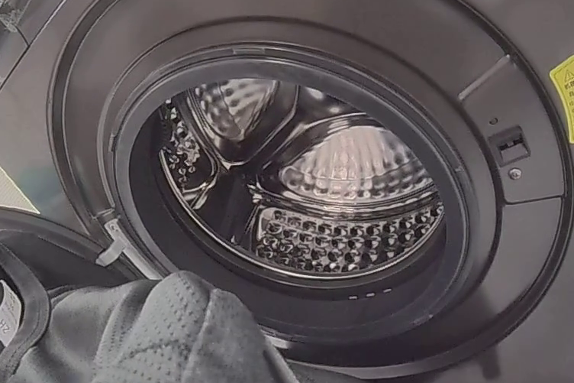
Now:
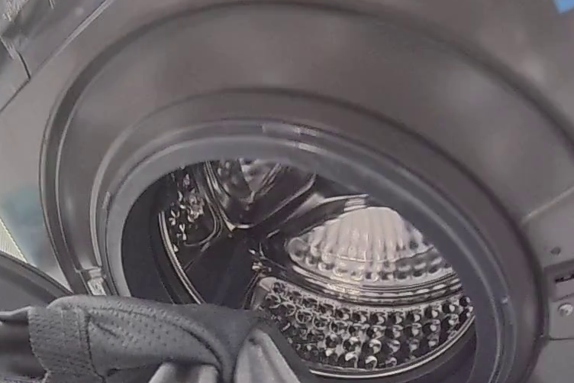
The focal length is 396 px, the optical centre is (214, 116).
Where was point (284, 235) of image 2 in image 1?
[277, 165]
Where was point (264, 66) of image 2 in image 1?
[228, 1]
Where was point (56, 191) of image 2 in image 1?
[64, 148]
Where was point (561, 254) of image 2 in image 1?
[499, 123]
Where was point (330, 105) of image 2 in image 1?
[285, 24]
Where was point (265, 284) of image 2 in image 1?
[266, 214]
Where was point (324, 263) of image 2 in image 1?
[318, 188]
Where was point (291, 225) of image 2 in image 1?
[281, 155]
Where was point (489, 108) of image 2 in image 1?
[413, 8]
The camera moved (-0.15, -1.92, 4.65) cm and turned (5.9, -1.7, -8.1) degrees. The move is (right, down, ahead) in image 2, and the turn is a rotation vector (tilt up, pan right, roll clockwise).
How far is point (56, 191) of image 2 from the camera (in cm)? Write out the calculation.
Same point in image 1: (64, 148)
Lens distortion: too large to triangulate
Estimated depth ~ 35.1 cm
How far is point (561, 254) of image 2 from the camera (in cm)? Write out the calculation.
Same point in image 1: (499, 123)
Lens distortion: too large to triangulate
Estimated depth ~ 15.8 cm
